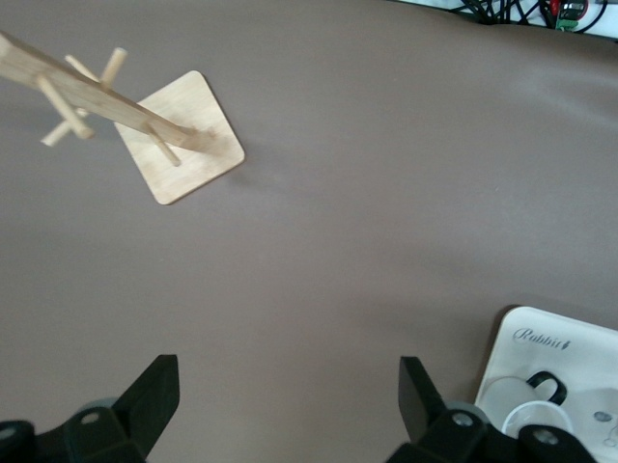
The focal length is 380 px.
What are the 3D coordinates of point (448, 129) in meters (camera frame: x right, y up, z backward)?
(0.212, 0.165, -0.581)

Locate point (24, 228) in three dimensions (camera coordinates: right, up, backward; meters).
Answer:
(-0.484, 0.013, -0.624)

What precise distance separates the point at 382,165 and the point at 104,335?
54.1 centimetres

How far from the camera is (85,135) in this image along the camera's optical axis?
0.882 ft

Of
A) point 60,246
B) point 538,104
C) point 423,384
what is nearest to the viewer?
point 423,384

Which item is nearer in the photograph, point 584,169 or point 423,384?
point 423,384

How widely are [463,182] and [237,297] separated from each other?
15.99 inches

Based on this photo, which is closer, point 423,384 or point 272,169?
point 423,384

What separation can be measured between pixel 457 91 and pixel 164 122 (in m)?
0.44

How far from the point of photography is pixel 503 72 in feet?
1.87

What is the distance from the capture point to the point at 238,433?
62.8cm

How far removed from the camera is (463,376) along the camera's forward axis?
23.72 inches

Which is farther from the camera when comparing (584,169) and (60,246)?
(60,246)

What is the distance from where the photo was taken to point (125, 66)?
1.964 ft

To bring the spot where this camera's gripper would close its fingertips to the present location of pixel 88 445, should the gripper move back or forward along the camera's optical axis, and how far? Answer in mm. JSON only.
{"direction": "back", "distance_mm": 72}

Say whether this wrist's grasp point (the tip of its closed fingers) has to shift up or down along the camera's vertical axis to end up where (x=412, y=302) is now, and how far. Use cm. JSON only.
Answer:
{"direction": "down", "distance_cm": 4.5}

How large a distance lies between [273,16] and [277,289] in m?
0.43

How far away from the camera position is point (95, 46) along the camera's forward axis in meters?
0.60

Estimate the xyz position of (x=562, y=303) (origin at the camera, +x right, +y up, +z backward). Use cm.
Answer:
(39.7, -10.7, -58.8)

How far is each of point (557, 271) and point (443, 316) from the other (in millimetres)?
192

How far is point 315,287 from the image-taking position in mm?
606

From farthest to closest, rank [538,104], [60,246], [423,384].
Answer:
[60,246], [538,104], [423,384]

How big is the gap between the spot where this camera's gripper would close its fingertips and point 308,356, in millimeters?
469

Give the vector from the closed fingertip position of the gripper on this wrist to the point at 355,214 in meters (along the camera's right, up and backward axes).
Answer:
(0.080, 0.096, -0.432)

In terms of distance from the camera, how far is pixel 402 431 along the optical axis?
2.012ft

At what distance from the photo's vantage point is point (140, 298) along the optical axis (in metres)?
0.62

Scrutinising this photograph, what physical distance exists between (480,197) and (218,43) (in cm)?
47.9
